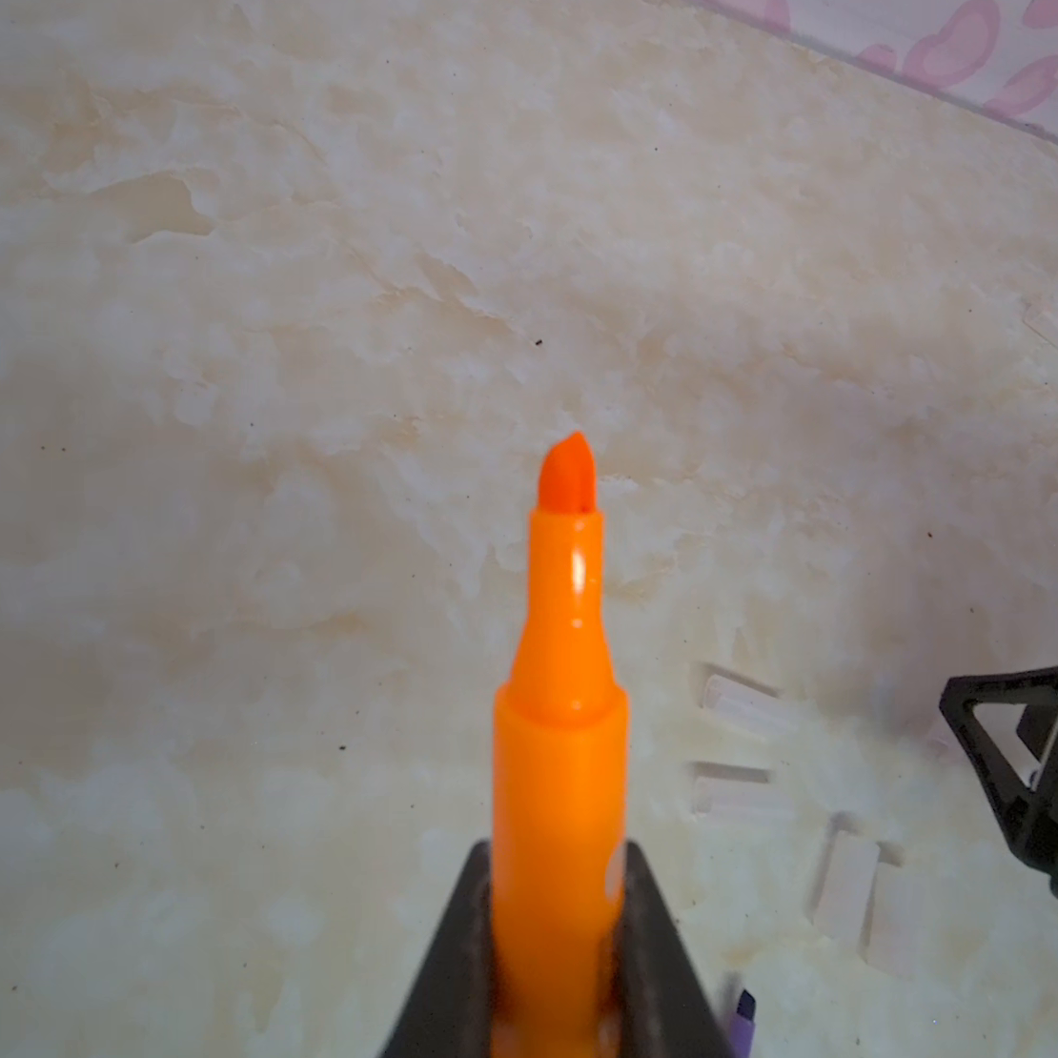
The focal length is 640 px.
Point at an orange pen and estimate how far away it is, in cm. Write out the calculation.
Pixel: (559, 714)
Edge pixels: (494, 757), (626, 760)
Span in the image = sqrt((626 - 494)^2 + (760 - 757)^2) = 132 px
Actual span: about 1.4 cm
Distance from the camera = focal length * actual span / span in the image = 640 * 1.4 / 132 = 6.8 cm
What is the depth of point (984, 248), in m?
0.413
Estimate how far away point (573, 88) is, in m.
0.341
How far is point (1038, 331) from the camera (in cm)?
40.4
